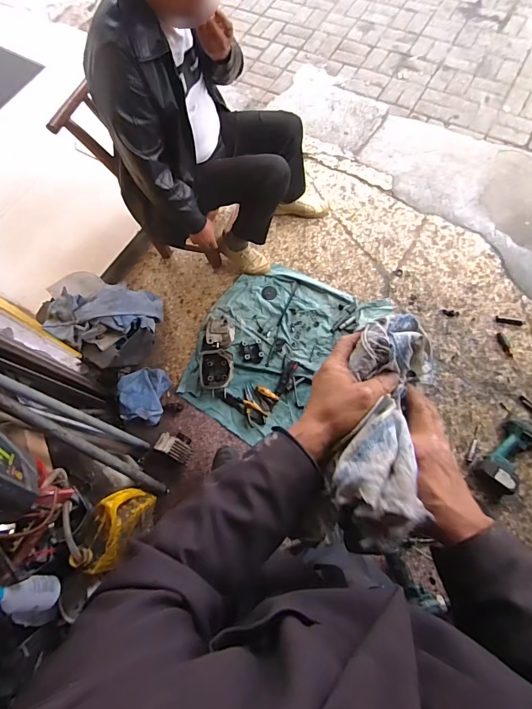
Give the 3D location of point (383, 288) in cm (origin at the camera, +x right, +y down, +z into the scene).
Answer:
(49.3, -28.3, 163.7)

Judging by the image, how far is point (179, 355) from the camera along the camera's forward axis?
61.45 inches

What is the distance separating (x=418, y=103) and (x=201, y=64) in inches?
66.89

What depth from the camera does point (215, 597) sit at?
33.3cm

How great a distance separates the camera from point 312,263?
1681mm

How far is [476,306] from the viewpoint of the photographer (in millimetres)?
1614

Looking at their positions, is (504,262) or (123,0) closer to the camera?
(123,0)

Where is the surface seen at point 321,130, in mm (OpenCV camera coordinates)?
(296, -1199, 1981)

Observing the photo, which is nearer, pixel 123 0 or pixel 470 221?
pixel 123 0

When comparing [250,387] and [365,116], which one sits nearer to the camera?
[250,387]

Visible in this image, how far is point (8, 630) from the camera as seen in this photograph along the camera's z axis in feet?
4.072

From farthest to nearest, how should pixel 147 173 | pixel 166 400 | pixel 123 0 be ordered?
1. pixel 166 400
2. pixel 147 173
3. pixel 123 0

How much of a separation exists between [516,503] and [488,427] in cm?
25.3

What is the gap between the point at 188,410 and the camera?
58.54 inches

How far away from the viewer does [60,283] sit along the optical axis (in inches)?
56.57

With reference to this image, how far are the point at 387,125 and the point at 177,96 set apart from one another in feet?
4.923

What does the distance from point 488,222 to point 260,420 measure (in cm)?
135.8

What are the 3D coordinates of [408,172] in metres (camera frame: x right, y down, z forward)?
(0.694, -0.890, 1.846)

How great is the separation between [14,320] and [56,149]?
1.195m

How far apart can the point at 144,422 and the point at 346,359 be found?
3.820 ft

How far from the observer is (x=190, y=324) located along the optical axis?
1597mm

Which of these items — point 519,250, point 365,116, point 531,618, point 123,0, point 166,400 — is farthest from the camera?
point 365,116

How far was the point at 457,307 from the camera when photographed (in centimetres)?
160.5
